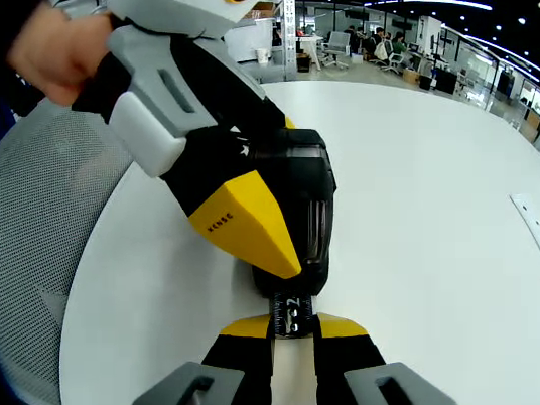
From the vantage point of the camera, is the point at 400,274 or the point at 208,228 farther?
the point at 400,274

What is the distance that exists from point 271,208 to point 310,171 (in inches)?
1.06

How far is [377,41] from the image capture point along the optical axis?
11.388 feet

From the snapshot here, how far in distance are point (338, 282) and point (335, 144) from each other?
0.18 meters

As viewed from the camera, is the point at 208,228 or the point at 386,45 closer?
the point at 208,228

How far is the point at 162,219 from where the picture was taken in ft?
0.64

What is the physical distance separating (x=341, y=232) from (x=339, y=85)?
1.405ft

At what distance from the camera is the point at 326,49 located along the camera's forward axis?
3.52 metres

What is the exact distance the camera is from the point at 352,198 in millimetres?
184

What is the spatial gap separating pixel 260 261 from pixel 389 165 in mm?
200

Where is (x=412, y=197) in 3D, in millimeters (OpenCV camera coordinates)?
(139, -6, 176)

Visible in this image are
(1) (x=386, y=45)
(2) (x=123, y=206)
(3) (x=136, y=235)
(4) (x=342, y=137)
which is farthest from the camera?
(1) (x=386, y=45)

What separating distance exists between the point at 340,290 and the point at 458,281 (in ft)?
0.34

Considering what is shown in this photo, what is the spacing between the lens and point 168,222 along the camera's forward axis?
0.19m

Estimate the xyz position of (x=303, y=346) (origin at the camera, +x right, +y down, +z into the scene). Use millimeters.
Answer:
(19, 86, 106)

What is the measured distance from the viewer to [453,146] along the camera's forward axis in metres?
0.24

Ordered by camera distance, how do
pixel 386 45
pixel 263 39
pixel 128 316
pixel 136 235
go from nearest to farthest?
pixel 128 316
pixel 136 235
pixel 263 39
pixel 386 45

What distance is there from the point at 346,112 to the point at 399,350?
336 millimetres

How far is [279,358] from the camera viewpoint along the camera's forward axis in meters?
0.10

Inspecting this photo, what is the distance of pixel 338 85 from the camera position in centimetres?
44.0

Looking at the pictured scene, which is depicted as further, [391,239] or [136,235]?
[136,235]

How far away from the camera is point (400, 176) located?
199 mm

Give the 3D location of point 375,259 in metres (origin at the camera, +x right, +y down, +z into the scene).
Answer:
(0.077, 0.042, 0.140)
